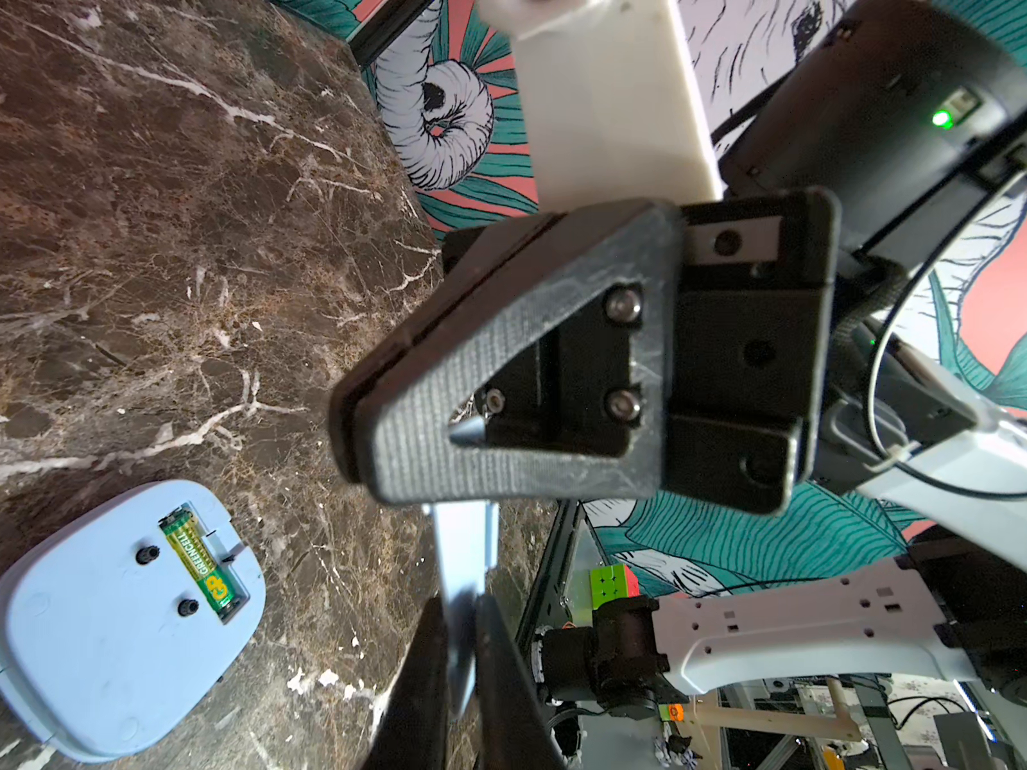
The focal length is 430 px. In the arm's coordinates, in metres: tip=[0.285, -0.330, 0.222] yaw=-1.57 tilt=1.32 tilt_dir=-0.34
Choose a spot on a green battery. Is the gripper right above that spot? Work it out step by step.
Green battery: at (181, 525)
Going straight down, the gripper lands at: (126, 678)
Error right in the picture: about -0.002 m
Error up in the picture: about 0.058 m
Picture right, in the arm's axes = (cos(yaw), sin(yaw)) = (cos(-1.57), sin(-1.57)) = (0.001, -1.000)
Picture up, in the arm's axes = (-sin(yaw), cos(yaw)) = (1.000, 0.001)
Move = error right * picture right + error up * picture up = -0.002 * (0.001, -1.000) + 0.058 * (1.000, 0.001) = (0.058, 0.002) m
New position = tip + move = (0.285, -0.330) + (0.058, 0.002) = (0.343, -0.328) m
Distance to move = sqrt(0.058^2 + 0.002^2) = 0.058 m
Lined up (within 0.02 m)? 0.058 >= 0.02, so no
